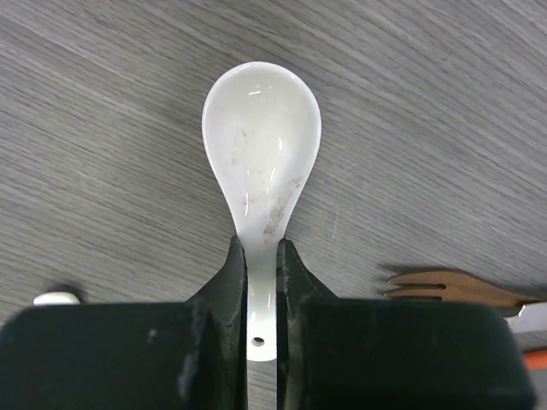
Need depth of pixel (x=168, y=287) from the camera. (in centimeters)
15.4
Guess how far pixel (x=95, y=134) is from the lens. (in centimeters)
13.1
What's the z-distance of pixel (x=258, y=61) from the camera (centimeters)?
12.9
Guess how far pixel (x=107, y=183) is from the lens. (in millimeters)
137
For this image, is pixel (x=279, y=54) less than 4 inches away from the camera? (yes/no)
no
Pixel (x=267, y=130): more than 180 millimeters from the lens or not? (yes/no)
no
